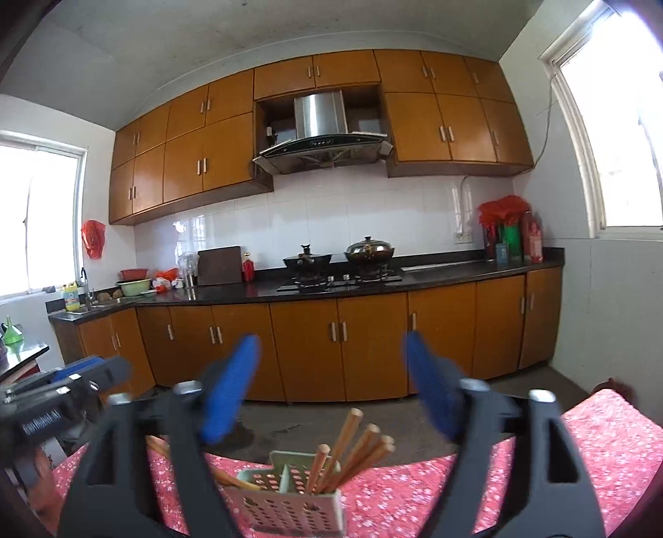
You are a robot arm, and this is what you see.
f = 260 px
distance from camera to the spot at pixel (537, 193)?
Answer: Looks like 1.35 m.
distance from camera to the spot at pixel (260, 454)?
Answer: Looks like 1.00 m.
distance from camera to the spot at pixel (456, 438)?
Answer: Looks like 0.06 m.
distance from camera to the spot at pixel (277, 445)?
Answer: Looks like 1.07 m.
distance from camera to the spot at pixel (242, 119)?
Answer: Looks like 1.45 m.
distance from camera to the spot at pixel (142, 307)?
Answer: Looks like 1.45 m.
